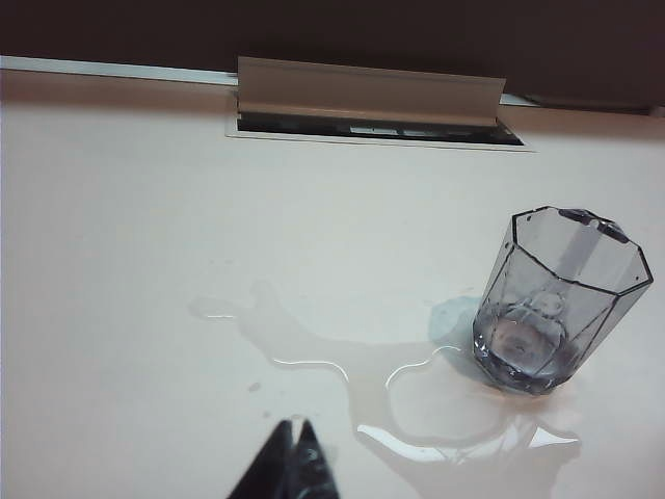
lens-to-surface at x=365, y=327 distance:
342 mm
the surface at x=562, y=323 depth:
267 mm
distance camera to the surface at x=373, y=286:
377 mm
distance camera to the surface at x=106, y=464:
244 mm
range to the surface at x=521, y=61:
682 mm
